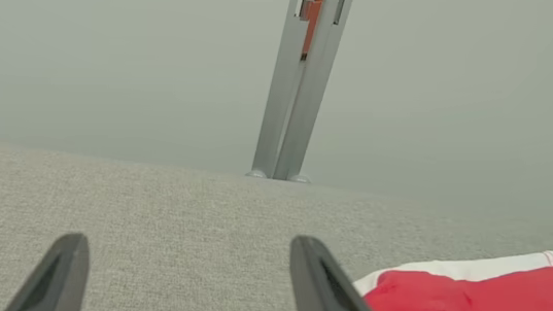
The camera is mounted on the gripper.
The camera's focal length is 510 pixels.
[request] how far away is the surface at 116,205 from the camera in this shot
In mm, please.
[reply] 349 mm
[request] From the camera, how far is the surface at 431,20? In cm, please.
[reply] 74.1 cm
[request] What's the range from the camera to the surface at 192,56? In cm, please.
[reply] 70.0 cm
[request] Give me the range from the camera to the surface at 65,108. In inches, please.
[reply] 27.3 in
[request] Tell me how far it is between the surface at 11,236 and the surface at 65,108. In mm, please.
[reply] 443 mm
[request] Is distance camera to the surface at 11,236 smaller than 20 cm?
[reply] No
